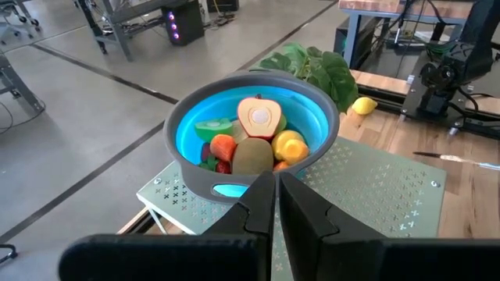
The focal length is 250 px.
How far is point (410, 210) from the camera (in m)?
0.274
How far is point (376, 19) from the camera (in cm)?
214.8
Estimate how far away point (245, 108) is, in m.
0.328
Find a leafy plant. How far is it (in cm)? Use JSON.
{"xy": [318, 66], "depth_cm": 40.8}
